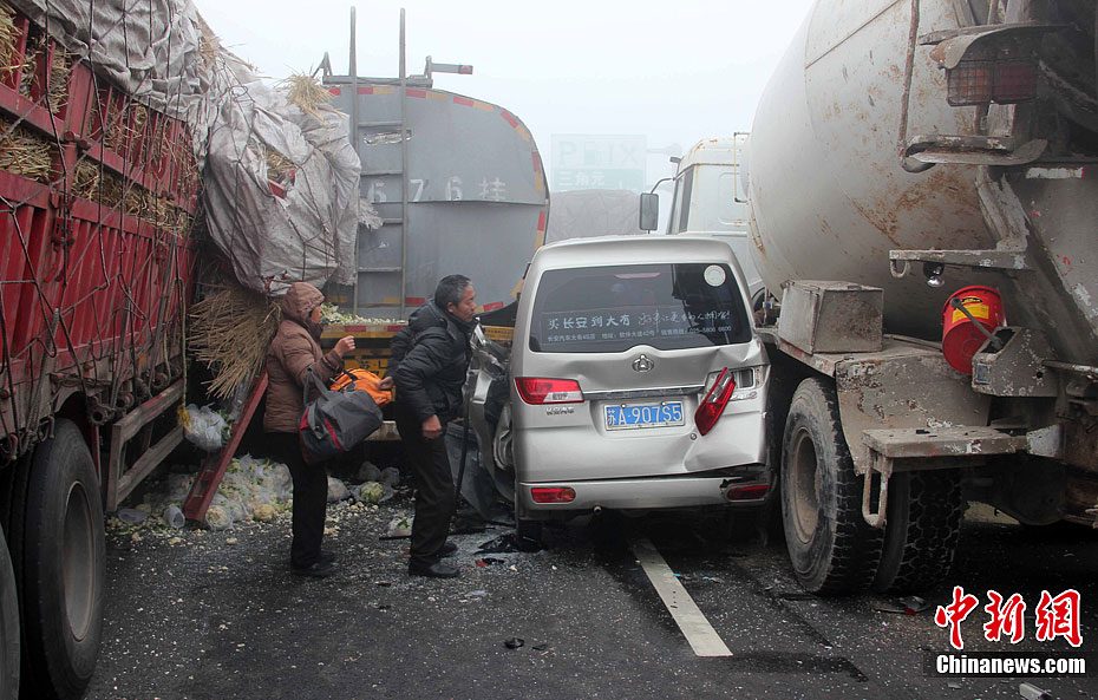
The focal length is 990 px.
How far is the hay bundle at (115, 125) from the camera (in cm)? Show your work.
Endpoints: (118, 99), (113, 151)
Actual size ≈ 23.9 cm
Apparent size = √((118 − 113)² + (151 − 99)²) = 52 px
Distance from the camera = focal length × actual size / apparent size = 990 × 23.9 / 52 = 455.0 cm
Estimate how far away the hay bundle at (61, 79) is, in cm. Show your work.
Endpoints: (62, 47), (54, 114)
Actual size ≈ 24.7 cm
Apparent size = √((62 − 54)² + (114 − 47)²) = 67 px
Distance from the camera = focal length × actual size / apparent size = 990 × 24.7 / 67 = 365.0 cm
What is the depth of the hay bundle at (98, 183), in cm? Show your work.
Endpoints: (74, 175), (123, 192)
Actual size ≈ 22.3 cm
Apparent size = √((123 − 74)² + (192 − 175)²) = 52 px
Distance from the camera = focal length × actual size / apparent size = 990 × 22.3 / 52 = 424.6 cm
